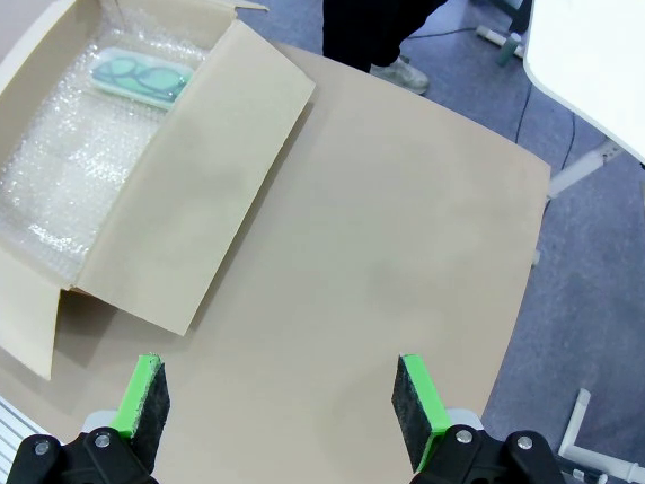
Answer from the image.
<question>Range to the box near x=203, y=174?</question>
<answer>Looks like 40.6 centimeters.</answer>
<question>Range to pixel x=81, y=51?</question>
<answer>Looks like 47.9 centimeters.</answer>
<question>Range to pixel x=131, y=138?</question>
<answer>Looks like 47.1 centimeters.</answer>
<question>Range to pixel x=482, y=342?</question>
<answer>Looks like 45.1 centimeters.</answer>
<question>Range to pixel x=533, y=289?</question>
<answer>Looks like 142.3 centimeters.</answer>
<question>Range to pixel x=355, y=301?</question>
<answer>Looks like 45.1 centimeters.</answer>
